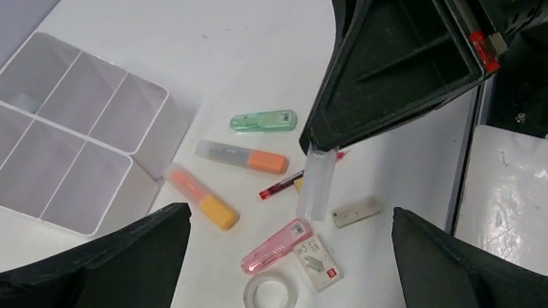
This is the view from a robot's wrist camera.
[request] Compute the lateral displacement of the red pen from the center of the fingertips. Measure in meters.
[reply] That's 0.014m to the left.
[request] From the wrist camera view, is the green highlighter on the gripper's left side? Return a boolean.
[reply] True
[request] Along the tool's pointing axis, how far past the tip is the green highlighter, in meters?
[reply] The green highlighter is 0.276m ahead.
